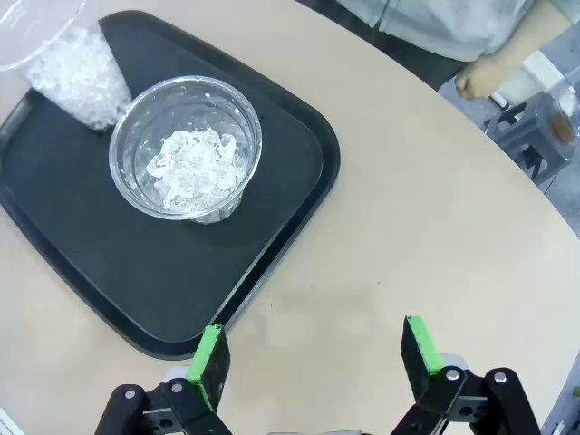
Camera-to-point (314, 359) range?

approx. 26.8 centimeters

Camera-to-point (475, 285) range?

approx. 29.3 centimeters

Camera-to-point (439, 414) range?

approx. 7.4 centimeters

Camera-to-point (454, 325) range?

approx. 28.4 centimeters

